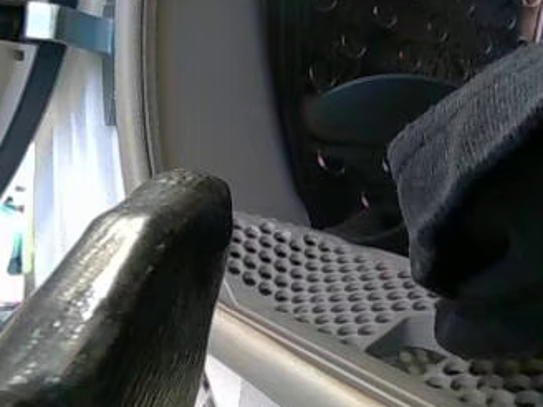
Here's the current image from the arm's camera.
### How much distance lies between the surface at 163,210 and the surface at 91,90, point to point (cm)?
23.3 cm

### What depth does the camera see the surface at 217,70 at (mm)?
337 mm

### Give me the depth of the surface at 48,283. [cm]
6.9 cm

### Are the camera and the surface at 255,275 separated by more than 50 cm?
no

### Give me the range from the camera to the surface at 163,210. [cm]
8.0 cm

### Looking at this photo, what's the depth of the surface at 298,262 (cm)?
22.8 cm

